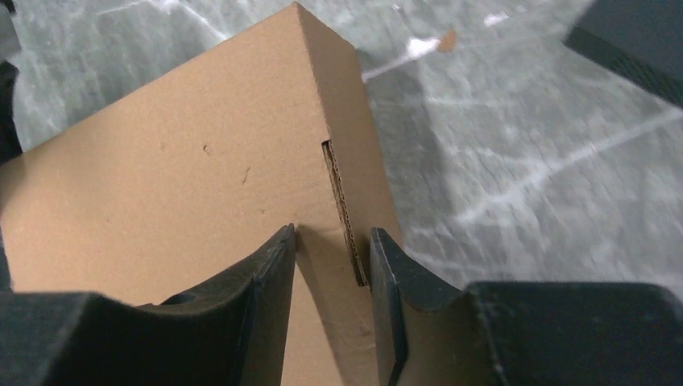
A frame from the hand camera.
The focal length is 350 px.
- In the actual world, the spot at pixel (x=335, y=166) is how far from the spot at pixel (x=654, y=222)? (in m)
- 0.141 meters
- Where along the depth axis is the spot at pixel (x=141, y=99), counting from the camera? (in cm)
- 18.4 centimeters
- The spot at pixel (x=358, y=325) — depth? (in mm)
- 142 millimeters
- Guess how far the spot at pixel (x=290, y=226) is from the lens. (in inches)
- 5.7 inches
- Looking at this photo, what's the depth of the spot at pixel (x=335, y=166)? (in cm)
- 14.4 centimeters
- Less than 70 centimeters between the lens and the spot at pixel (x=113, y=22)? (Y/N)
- Y
